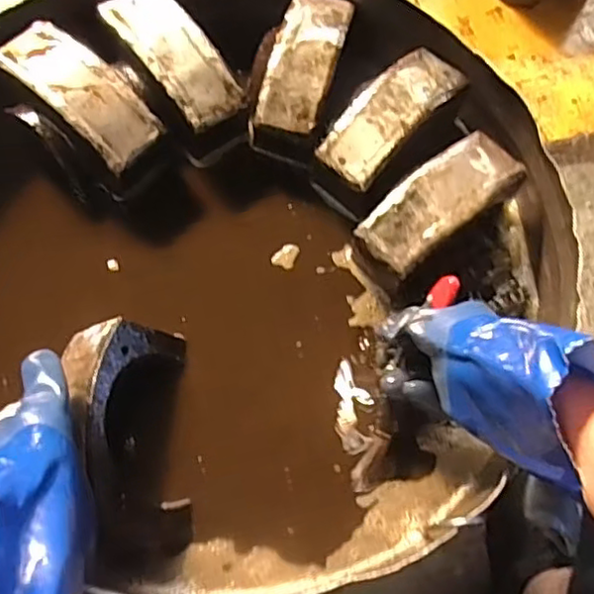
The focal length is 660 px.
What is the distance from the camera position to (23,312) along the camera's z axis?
1.897 ft

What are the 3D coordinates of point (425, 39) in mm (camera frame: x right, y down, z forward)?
(129, -259, 663)

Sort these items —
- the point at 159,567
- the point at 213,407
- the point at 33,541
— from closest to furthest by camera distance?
1. the point at 33,541
2. the point at 159,567
3. the point at 213,407

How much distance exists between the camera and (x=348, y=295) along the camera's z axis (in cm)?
61.2

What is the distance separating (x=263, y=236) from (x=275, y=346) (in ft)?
0.360

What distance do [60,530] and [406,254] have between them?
346 millimetres

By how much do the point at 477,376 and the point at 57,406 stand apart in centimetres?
27.5

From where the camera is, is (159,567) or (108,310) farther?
(108,310)

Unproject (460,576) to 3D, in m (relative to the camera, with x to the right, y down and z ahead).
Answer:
(0.204, 0.349, 0.817)

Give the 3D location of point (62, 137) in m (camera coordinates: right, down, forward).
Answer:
(-0.213, -0.145, 0.596)

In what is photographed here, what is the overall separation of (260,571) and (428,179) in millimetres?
354

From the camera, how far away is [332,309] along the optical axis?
60.4 centimetres

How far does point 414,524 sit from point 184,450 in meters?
0.200

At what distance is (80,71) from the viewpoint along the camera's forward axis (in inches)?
23.02

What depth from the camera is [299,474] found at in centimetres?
54.3

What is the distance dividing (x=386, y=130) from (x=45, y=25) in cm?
33.2

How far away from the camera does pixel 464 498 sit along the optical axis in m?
0.556

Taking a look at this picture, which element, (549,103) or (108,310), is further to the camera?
(549,103)

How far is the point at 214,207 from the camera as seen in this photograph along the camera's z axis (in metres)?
0.628

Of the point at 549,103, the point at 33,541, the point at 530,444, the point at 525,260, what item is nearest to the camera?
the point at 33,541

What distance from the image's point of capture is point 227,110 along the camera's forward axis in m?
0.611

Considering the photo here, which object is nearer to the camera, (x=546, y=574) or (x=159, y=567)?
(x=159, y=567)

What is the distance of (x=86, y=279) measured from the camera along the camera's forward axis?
593 millimetres
